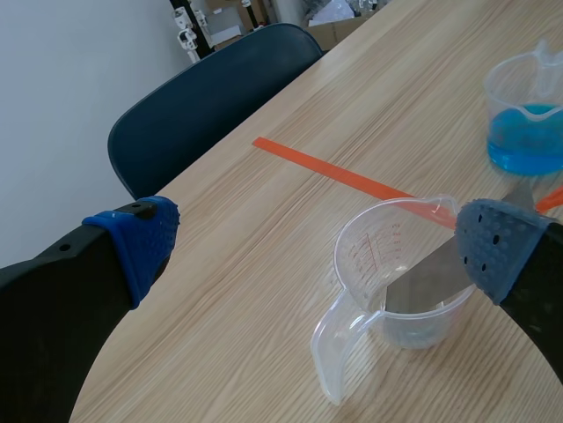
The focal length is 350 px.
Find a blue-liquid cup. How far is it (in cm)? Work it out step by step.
Location: (524, 85)
Endpoints: (523, 54), (523, 174)
Span in the image = 174 − 54 = 120 px
Real span ≈ 11.2 cm
Distance = focal length × real span ÷ span in the image = 350 × 11.2 ÷ 120 = 32.7 cm
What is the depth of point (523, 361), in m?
0.240
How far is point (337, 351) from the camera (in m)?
0.229
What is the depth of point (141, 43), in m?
1.411
